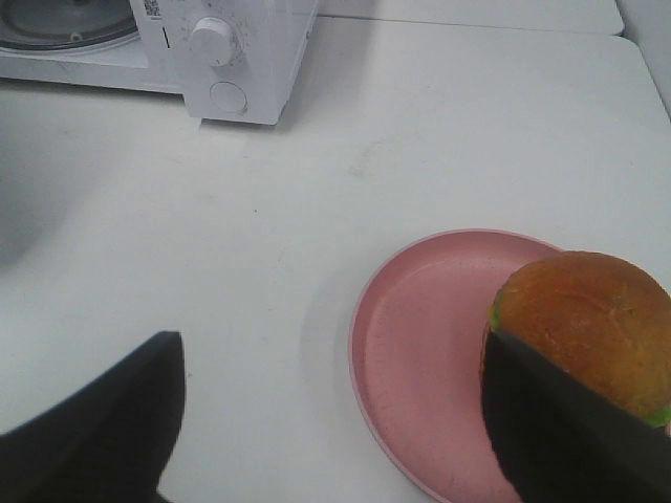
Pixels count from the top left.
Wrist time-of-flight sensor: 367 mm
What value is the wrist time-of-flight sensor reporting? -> The wrist time-of-flight sensor reads 367 mm.
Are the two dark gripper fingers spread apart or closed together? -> Spread apart
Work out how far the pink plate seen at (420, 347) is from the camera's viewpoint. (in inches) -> 14.7
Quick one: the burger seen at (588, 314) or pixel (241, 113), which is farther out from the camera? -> pixel (241, 113)
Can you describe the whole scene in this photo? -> A burger that looks like a toy sits on the right side of a round pink plate on a white surface. Part of a white appliance with a round knob is visible at the top left. Two dark, blurry gripper fingers reach in from the bottom.
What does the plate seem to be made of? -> Plastic
